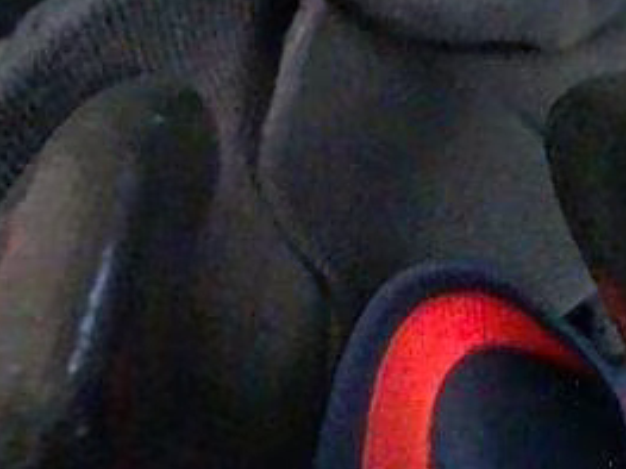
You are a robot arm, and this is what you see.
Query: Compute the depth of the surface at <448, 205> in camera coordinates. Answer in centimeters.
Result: Roughly 13.4 cm
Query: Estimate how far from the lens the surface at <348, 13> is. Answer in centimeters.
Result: Roughly 11.6 cm
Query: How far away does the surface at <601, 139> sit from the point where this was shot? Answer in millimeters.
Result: Roughly 102 mm
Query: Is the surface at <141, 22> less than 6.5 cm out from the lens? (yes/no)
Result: No
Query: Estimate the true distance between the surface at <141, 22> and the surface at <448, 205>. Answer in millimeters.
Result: Roughly 53 mm
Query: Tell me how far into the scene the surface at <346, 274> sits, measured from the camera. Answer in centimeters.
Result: Roughly 12.4 cm
